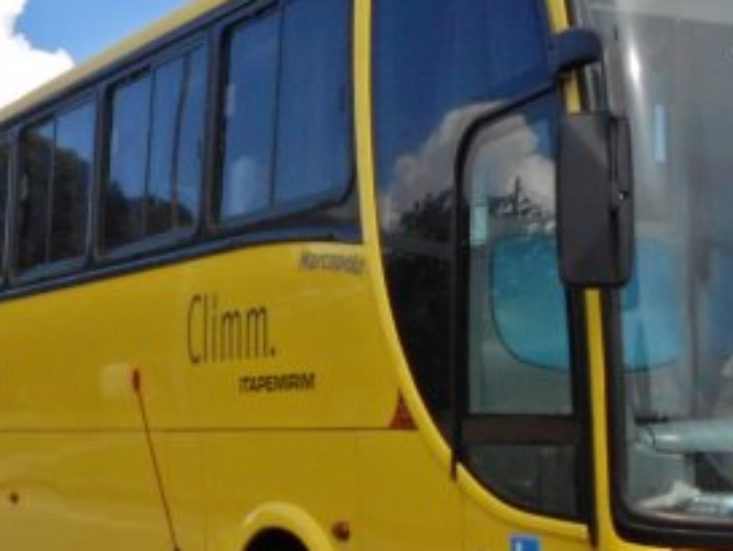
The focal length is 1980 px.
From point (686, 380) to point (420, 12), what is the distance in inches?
78.1

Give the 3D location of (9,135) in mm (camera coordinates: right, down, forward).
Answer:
(-2137, -836, 12179)

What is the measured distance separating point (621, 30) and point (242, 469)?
301 centimetres

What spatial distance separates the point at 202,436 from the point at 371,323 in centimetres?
180

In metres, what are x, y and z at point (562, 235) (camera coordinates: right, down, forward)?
(0.54, -0.11, 5.49)

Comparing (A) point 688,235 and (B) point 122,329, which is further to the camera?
(B) point 122,329

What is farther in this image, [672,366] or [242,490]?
[242,490]

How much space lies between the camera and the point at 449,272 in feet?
21.5

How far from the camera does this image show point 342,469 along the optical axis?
7261 mm

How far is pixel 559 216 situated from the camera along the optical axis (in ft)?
18.1

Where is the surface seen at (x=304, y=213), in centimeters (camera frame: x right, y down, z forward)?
(-24, -24, 775)

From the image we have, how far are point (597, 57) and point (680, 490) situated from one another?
4.22ft

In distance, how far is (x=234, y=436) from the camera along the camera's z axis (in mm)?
8285

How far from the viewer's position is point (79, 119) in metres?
10.8

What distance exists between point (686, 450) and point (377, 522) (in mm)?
1670

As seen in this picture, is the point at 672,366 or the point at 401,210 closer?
the point at 672,366

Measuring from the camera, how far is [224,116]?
8.76 meters

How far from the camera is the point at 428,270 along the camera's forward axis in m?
6.70

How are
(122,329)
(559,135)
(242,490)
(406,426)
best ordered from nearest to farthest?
(559,135) → (406,426) → (242,490) → (122,329)

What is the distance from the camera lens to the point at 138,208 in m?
9.67

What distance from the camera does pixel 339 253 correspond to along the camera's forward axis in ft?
24.2

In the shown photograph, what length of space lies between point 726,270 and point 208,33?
3.89 m

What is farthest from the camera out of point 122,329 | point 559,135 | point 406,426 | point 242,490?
point 122,329
